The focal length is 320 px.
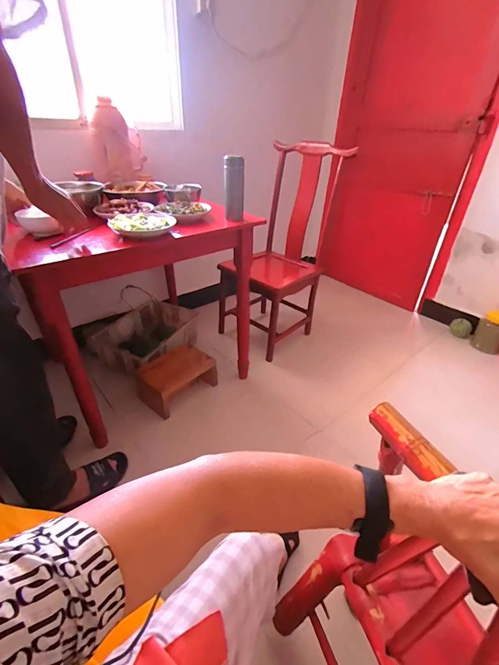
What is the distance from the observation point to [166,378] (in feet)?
4.355

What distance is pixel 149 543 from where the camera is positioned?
0.231 metres

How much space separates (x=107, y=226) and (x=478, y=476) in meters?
1.000

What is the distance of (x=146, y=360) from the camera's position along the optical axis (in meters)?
1.402

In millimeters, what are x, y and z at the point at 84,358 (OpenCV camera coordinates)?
(-820, 129, 1606)

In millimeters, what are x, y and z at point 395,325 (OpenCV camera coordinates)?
(935, -46, 2081)

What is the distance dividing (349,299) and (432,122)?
4.086 feet

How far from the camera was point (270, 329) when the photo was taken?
63.21 inches

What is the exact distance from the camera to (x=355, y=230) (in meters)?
2.248

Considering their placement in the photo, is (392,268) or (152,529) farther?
(392,268)

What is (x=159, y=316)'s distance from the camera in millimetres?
1738

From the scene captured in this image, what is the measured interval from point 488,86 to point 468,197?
0.521 meters

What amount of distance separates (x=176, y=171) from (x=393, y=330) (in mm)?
1538

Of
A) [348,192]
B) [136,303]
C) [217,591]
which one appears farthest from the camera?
[348,192]

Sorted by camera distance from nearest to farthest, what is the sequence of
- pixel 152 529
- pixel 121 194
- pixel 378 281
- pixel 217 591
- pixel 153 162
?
pixel 152 529, pixel 217 591, pixel 121 194, pixel 153 162, pixel 378 281

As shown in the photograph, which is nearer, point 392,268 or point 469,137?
point 469,137

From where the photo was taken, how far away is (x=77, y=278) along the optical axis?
0.864 meters

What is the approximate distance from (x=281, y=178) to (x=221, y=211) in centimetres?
65.0

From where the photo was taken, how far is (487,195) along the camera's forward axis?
5.813 feet

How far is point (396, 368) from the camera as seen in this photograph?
166.5 cm

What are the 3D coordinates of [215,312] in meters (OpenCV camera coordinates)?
(-0.190, -0.112, 1.817)

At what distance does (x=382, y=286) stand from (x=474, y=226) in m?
0.641

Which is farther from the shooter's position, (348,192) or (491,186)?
(348,192)
